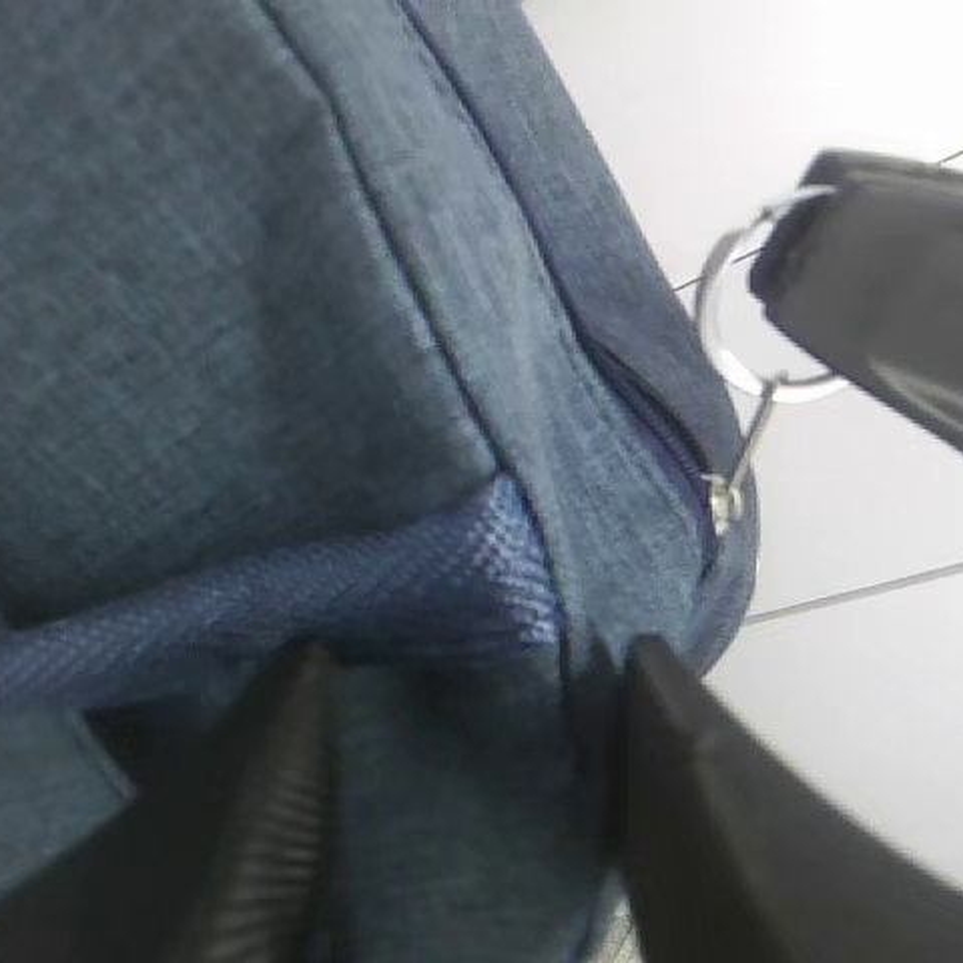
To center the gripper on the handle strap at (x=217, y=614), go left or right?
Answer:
Pretty sure it's left.
